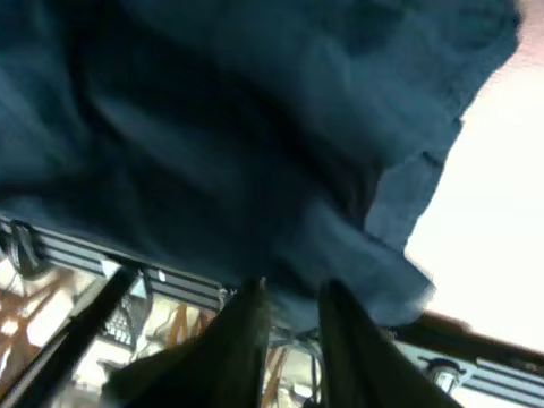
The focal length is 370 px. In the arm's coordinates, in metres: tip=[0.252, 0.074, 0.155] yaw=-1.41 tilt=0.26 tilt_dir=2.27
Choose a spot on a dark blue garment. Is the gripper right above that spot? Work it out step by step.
Dark blue garment: at (213, 134)
Spot straight below the gripper: (346, 145)
Error right in the picture ≈ -0.072 m
Error up in the picture ≈ 0.004 m
Picture right, in the arm's axes = (cos(yaw), sin(yaw)) = (cos(-1.41), sin(-1.41)) = (0.160, -0.987)
Picture up, in the arm's axes = (-sin(yaw), cos(yaw)) = (0.987, 0.160)
Move = error right * picture right + error up * picture up = -0.072 * (0.160, -0.987) + 0.004 * (0.987, 0.160) = (-0.008, 0.072) m
Target = tip + move = (0.252, 0.074) + (-0.008, 0.072) = (0.244, 0.146) m
Distance to move = sqrt((-0.008)^2 + 0.072^2) = 0.072 m
Lined up (within 0.02 m)? 0.072 >= 0.02, so no
